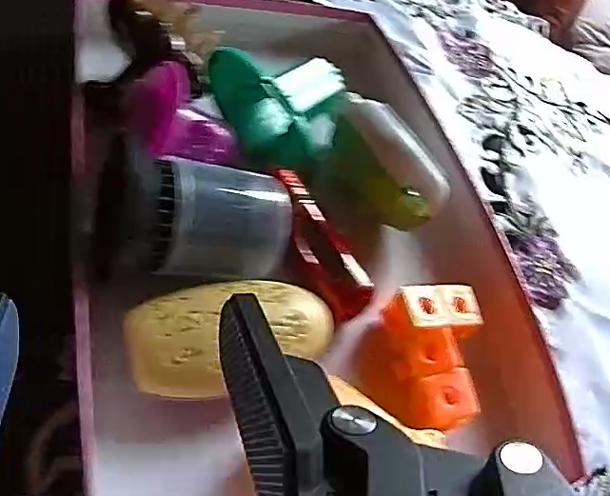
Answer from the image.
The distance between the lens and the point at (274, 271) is 24 centimeters.
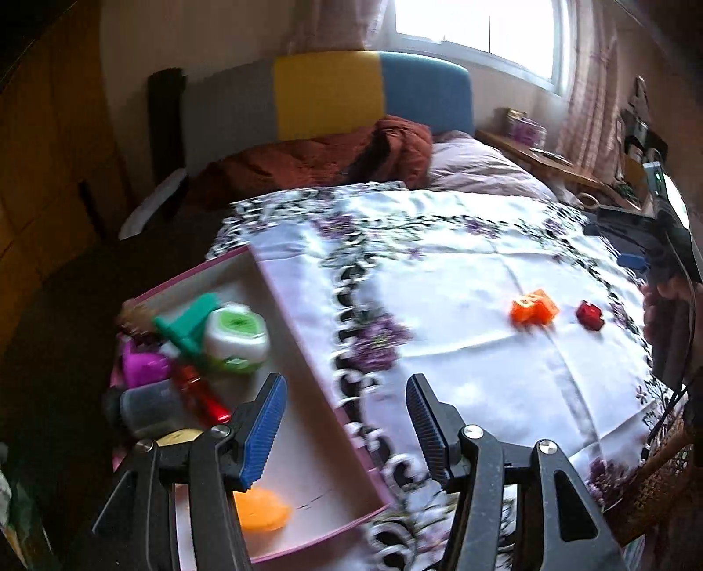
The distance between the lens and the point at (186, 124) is 70 centimeters.
